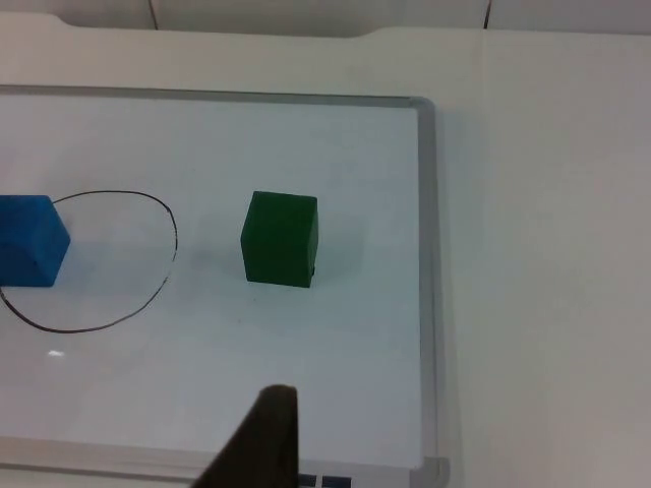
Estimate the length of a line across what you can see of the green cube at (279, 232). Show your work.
Real size ≈ 6.8 cm
Edge pixels: (274, 283), (284, 193)
Size in pixels = √((284 − 274)² + (283 − 193)²) = 91 px
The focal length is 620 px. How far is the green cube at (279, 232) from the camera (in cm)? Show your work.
Depth = focal length × real size / size in pixels = 620 × 6.8 / 91 = 46.3 cm
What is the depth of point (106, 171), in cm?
56.6
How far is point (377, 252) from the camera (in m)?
0.49
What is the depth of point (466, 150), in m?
0.57
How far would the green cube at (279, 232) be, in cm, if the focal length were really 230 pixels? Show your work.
Depth = focal length × real size / size in pixels = 230 × 6.8 / 91 = 17.2 cm
